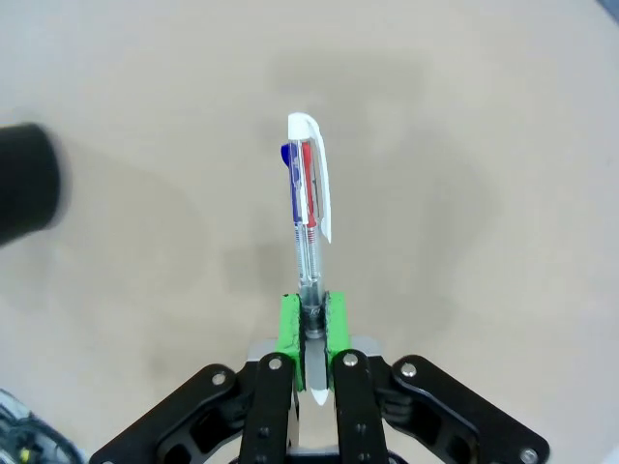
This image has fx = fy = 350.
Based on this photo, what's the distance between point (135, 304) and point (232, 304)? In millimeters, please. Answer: ~74 mm
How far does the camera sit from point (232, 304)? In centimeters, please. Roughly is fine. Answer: That's 22 cm.
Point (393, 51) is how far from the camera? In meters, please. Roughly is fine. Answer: Depth: 0.16 m.
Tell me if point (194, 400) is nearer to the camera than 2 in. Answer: no
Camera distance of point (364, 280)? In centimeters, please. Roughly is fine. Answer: Approximately 21 cm.
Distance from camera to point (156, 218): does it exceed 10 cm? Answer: yes
